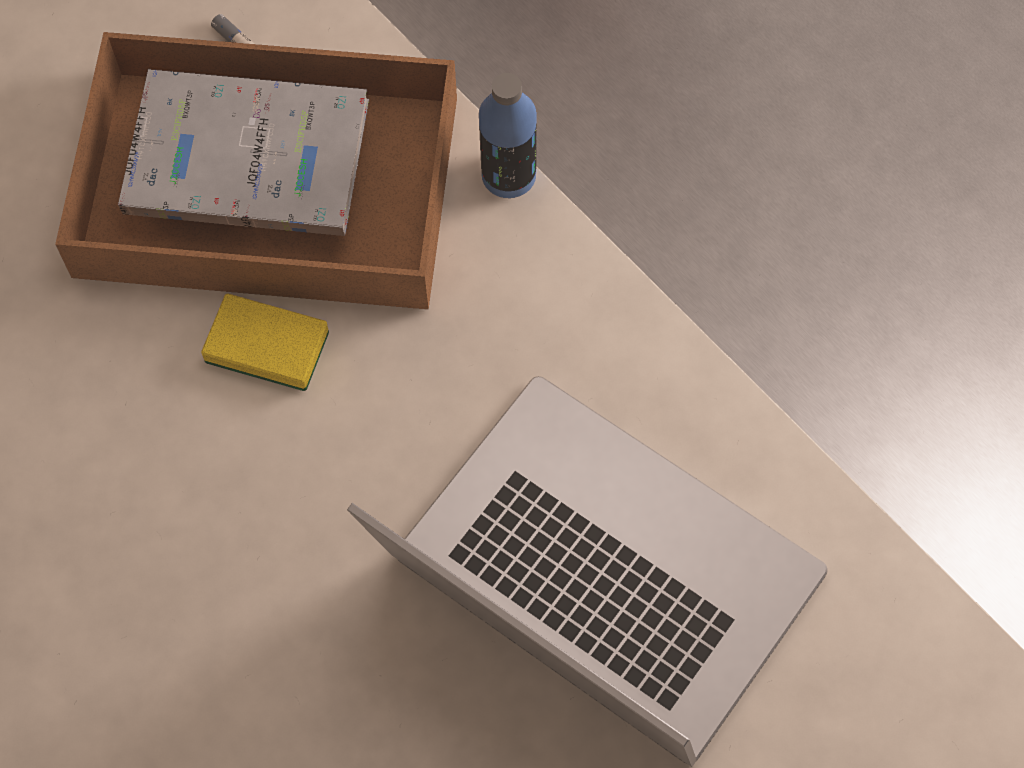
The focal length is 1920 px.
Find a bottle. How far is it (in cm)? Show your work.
Location: (507, 138)
Edge pixels: (480, 135), (535, 135)
Size in pixels = 535 − 480 = 55 px
Physical size ≈ 5.6 cm
Depth = focal length × physical size ÷ size in pixels = 1920 × 5.6 ÷ 55 = 195.5 cm
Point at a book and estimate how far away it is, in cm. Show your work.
Location: (245, 152)
Edge pixels: (132, 140), (357, 163)
Size in pixels = √((357 − 132)² + (163 − 140)²) = 226 px
Physical size ≈ 24.0 cm
Depth = focal length × physical size ÷ size in pixels = 1920 × 24.0 ÷ 226 = 203.9 cm
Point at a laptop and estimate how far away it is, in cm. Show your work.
Location: (610, 567)
Edge pixels: (466, 462), (761, 668)
Size in pixels = √((761 − 466)² + (668 − 462)²) = 360 px
Physical size ≈ 35.5 cm
Depth = focal length × physical size ÷ size in pixels = 1920 × 35.5 ÷ 360 = 189.3 cm
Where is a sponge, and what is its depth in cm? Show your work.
Location: (265, 342)
Edge pixels: (212, 326), (318, 357)
Size in pixels = √((318 − 212)² + (357 − 326)²) = 110 px
Physical size ≈ 11.5 cm
Depth = focal length × physical size ÷ size in pixels = 1920 × 11.5 ÷ 110 = 200.7 cm
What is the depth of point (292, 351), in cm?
196.3
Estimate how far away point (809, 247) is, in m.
3.106
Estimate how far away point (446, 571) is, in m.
1.653
